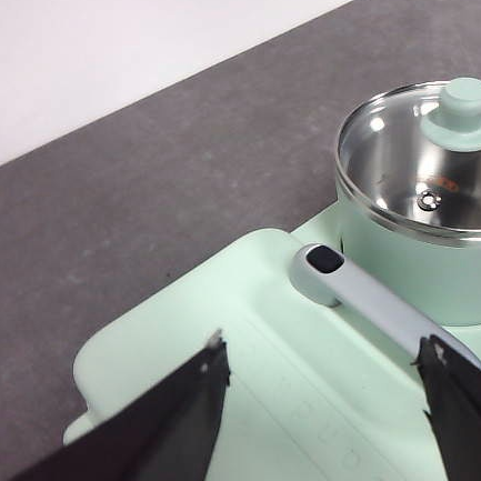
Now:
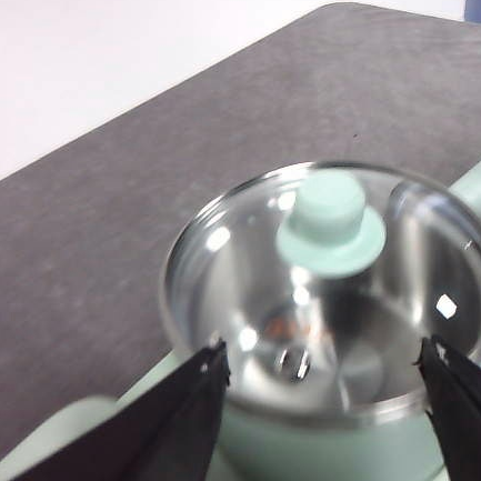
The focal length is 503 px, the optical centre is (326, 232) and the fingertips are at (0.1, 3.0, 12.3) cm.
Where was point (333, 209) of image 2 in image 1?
[470, 102]
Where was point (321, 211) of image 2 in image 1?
[461, 101]
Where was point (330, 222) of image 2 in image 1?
[466, 110]
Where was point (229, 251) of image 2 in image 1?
[382, 136]
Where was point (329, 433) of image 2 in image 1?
[443, 246]
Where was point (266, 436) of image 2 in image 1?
[398, 246]
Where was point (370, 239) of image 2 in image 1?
out of view
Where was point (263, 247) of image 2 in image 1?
[403, 140]
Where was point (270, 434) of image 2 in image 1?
[401, 244]
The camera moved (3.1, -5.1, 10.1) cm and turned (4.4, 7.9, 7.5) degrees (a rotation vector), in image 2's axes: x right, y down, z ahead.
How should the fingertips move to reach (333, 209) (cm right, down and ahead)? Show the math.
Same point in image 1: (470, 102)
Lens distortion: small
Corrected for the turn = (470, 102) rotated by (-4.4, -7.9, -7.5) degrees = (381, 133)
Disparity in y = 133 − 209 = -76 px
Pixels from centre = 133 − 232 = -99 px
Depth = (focal length × move down − pixels from centre × move ahead) ÷ disparity = (503 × (-5.1) − (-99) × 10.1) ÷ (-76) = (-2565.3 − (-999.9)) ÷ (-76) = -1565.4 ÷ (-76) = 20.6 cm
Right of the camera = (x − centre x) × depth ÷ focal length = (333 − 326) × 20.6 ÷ 503 = 0.3 cm
Down from the camera = (y − centre y) × depth ÷ focal length = (209 − 232) × 20.6 ÷ 503 = -0.9 cm
From the fingertips = (right, down, depth) − fingertips = (0.3, -0.9, 20.6) − (0.1, 3.0, 12.3) = (0.2, -3.9, 8.3) cm
Between the fingers? no
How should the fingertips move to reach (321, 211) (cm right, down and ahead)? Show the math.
Same point in image 1: (461, 101)
Lens distortion: small
Corrected for the turn = (461, 101) rotated by (-4.4, -7.9, -7.5) degrees = (372, 133)
Disparity in y = 133 − 211 = -78 px
Pixels from centre = 133 − 232 = -99 px
Depth = (focal length × move down − pixels from centre × move ahead) ÷ disparity = (503 × (-5.1) − (-99) × 10.1) ÷ (-78) = (-2565.3 − (-999.9)) ÷ (-78) = -1565.4 ÷ (-78) = 20.1 cm
Right of the camera = (x − centre x) × depth ÷ focal length = (321 − 326) × 20.1 ÷ 503 = -0.2 cm
Down from the camera = (y − centre y) × depth ÷ focal length = (211 − 232) × 20.1 ÷ 503 = -0.8 cm
From the fingertips = (right, down, depth) − fingertips = (-0.2, -0.8, 20.1) − (0.1, 3.0, 12.3) = (-0.3, -3.8, 7.8) cm
Between the fingers? no
